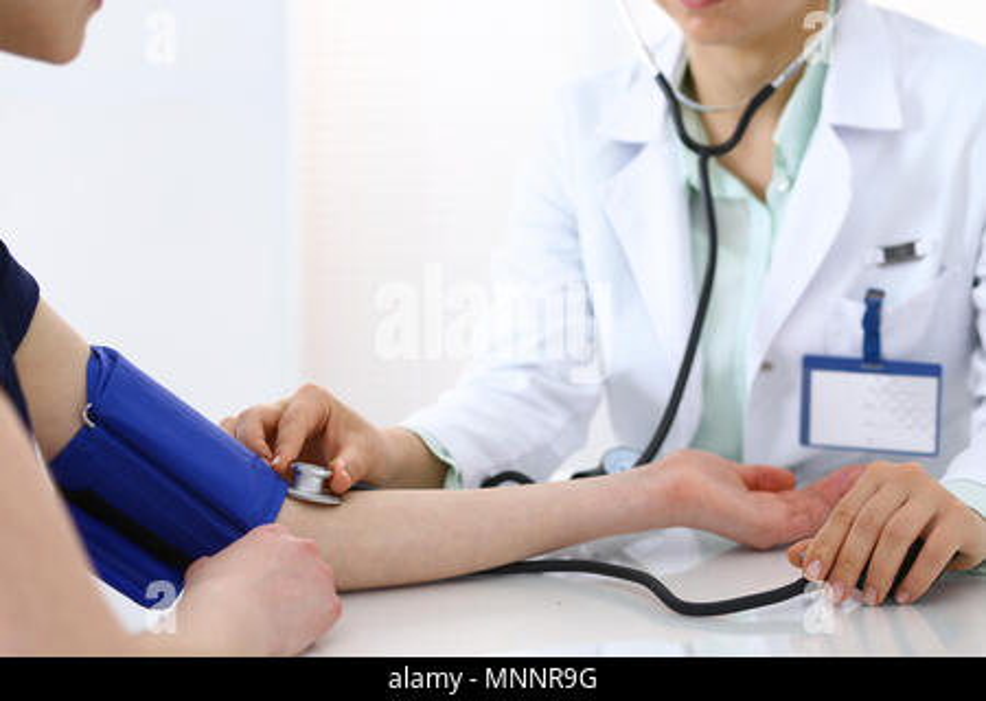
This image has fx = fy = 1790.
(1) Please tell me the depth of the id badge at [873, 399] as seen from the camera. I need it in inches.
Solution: About 50.6 inches
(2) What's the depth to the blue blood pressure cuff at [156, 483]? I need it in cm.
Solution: About 101.6 centimeters
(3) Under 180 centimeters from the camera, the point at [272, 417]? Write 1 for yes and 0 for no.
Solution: 1
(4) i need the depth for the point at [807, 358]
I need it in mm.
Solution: About 1300 millimeters
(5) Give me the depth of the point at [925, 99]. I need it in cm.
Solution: About 130.1 centimeters
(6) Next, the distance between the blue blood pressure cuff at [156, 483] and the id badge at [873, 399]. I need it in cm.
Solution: About 53.7 centimeters
